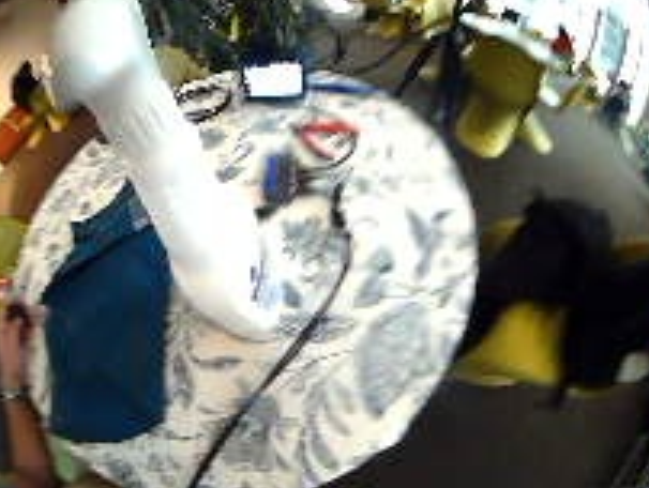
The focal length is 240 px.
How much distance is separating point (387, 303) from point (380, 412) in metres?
0.116

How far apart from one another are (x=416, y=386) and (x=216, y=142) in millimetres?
474

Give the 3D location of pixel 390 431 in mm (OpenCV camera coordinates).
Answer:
(73, 187, 203)

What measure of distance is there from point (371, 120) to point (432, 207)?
0.210 metres

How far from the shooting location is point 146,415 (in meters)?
0.181

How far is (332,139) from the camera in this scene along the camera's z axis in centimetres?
39.7

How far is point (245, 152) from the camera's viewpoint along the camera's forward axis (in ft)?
1.249

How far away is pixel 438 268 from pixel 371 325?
11.3 cm

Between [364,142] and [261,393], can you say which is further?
[364,142]

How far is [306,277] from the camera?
279mm

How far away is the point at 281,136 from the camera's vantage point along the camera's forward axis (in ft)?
1.315

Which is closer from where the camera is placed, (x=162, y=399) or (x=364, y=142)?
(x=162, y=399)

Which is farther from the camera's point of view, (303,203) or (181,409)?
(303,203)

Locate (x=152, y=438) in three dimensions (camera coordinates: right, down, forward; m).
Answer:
(-0.180, 0.219, 0.175)

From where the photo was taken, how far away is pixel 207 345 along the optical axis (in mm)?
235

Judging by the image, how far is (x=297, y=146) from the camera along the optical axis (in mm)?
388

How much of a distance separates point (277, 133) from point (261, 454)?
0.465 meters

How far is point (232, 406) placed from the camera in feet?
0.678

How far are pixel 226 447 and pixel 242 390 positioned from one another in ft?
0.217

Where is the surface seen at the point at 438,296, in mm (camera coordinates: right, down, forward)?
(135, 61, 272)

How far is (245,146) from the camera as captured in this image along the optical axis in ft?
1.276
